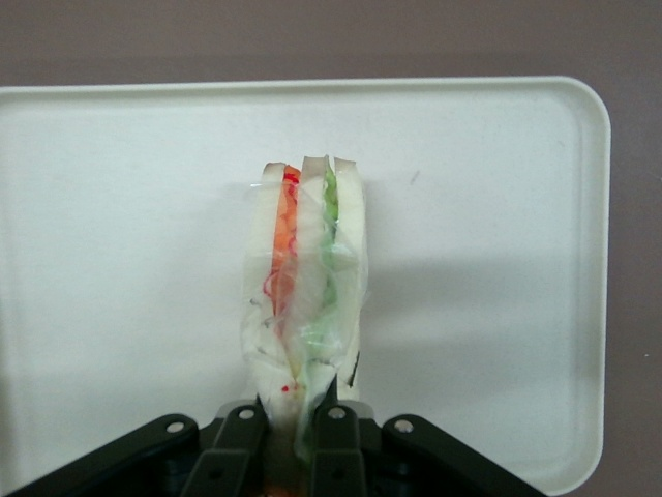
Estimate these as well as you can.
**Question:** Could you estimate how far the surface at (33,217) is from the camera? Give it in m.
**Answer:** Estimated at 0.235 m.

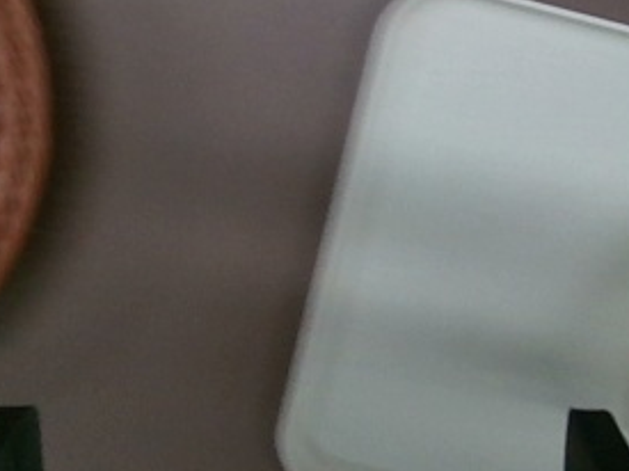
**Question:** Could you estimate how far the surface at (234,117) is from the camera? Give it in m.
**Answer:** Estimated at 0.435 m.

